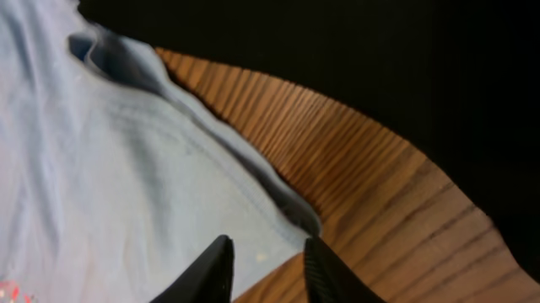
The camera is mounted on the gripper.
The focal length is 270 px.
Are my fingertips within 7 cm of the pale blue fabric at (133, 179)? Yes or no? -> No.
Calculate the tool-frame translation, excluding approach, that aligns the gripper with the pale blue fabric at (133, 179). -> Left 9 cm, then down 2 cm.
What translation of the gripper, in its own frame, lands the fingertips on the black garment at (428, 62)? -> Right 5 cm, then up 6 cm, then forward 2 cm.
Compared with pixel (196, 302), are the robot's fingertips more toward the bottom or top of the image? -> Top.
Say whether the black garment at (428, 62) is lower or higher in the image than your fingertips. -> Higher.
